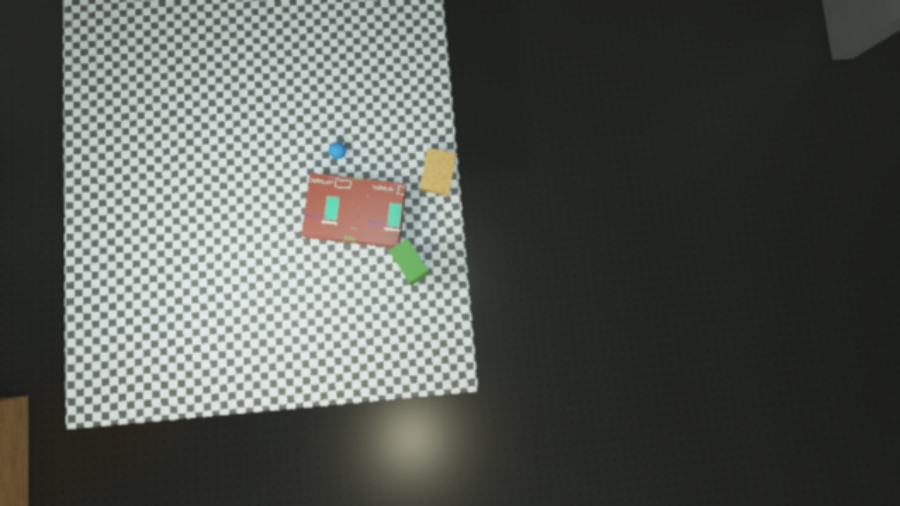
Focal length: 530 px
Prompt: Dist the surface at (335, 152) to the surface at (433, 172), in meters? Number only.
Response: 0.221

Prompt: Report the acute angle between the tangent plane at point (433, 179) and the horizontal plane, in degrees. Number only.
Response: 0

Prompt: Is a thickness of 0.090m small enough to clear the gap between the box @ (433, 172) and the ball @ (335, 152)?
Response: yes

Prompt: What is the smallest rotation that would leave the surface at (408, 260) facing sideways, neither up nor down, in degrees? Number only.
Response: 90

